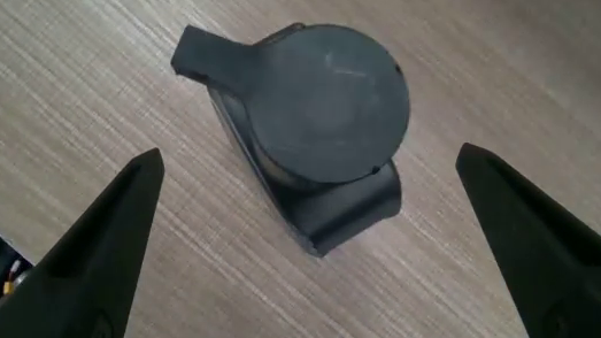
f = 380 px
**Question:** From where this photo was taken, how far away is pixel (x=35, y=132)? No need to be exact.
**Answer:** 193 mm.

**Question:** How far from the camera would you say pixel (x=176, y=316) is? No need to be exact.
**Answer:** 191 mm.

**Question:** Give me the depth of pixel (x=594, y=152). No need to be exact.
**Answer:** 230 mm.

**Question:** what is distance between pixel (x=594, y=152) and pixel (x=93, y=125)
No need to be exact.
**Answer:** 287 mm.

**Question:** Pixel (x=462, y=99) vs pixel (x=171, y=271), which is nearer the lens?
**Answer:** Pixel (x=171, y=271).

